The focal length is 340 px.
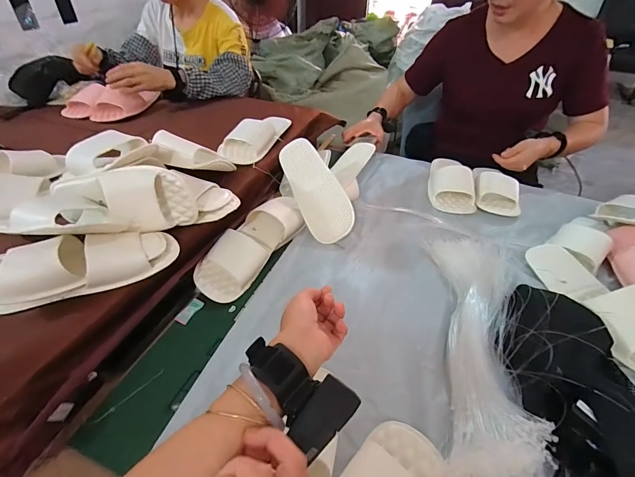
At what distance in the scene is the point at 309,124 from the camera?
944 millimetres

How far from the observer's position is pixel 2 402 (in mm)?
356

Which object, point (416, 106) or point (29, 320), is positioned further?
point (416, 106)

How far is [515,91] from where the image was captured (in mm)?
970

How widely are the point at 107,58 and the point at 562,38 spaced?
1300mm

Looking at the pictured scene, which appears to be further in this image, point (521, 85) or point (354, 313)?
point (521, 85)

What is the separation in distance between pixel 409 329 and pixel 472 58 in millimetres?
855

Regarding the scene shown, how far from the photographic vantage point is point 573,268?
63.3 cm

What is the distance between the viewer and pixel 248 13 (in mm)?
2025

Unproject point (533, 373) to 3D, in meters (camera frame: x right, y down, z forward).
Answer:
(0.279, 0.174, 0.445)

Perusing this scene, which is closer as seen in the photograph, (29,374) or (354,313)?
(29,374)

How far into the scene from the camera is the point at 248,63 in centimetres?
111.8

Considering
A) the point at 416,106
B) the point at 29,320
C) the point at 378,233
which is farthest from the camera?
the point at 416,106

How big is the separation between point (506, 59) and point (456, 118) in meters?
0.197

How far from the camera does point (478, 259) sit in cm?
65.4

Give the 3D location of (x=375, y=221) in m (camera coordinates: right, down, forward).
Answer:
(0.125, -0.036, 0.747)

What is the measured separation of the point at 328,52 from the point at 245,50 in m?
1.515

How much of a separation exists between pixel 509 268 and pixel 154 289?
62.2cm

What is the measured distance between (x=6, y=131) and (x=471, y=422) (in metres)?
1.182

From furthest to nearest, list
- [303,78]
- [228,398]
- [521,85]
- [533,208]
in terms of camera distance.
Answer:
[303,78] → [521,85] → [533,208] → [228,398]

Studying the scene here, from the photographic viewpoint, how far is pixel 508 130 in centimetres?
101.9

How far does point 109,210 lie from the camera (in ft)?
1.631

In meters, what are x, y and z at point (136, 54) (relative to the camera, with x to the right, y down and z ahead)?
(-0.615, -0.626, 1.171)
